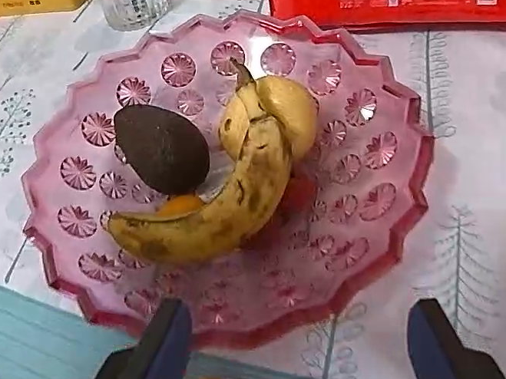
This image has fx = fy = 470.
From the camera's view, which side of the banana faces away from the avocado, left or right, so a sideways reach there won't hit the avocado?
Right.
If a cloth is pulled across the picture starting from the left edge, which gets covered first: the banana or the avocado?
The avocado.
If your eyes travel up the frame, which of the banana or the pear is the final one they meet?
The pear.
If the pink dish at x=374, y=225 had to be moved to sit on the centre marker, should it go left or right?
Left.
